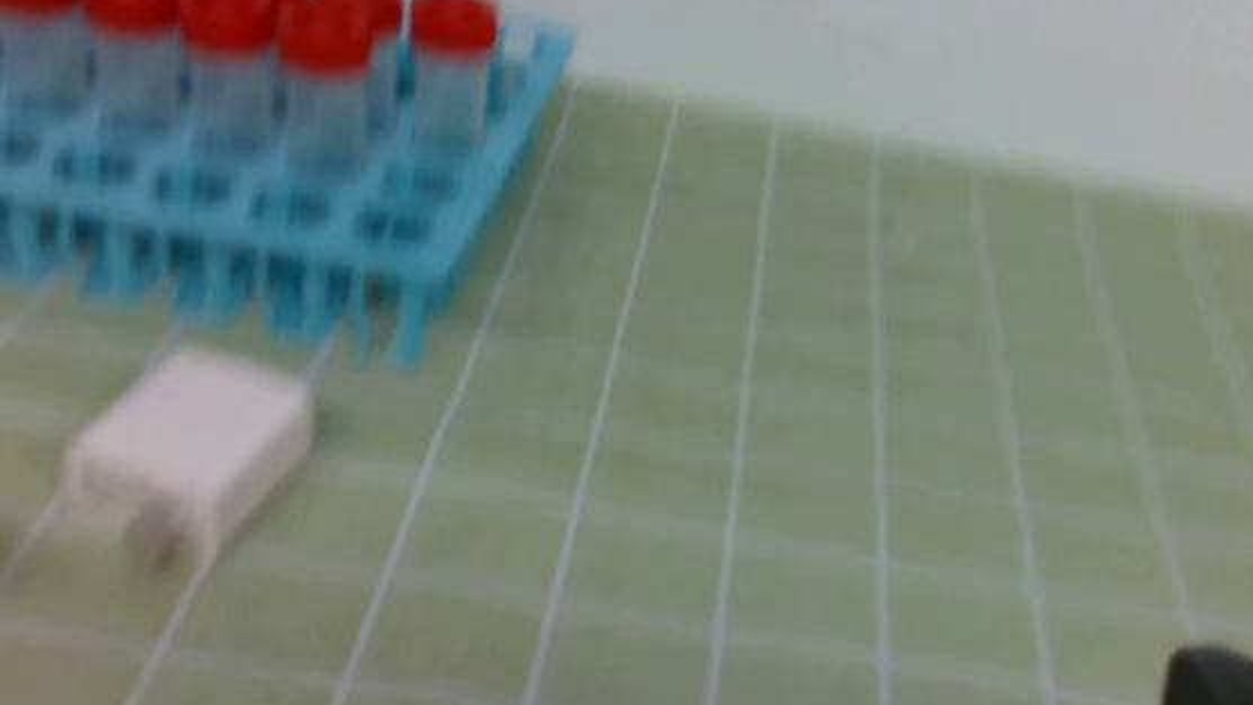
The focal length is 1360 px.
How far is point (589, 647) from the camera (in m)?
0.37
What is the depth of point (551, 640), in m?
0.37
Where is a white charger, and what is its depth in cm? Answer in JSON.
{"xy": [197, 442], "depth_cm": 37.4}
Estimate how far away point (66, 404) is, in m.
0.41
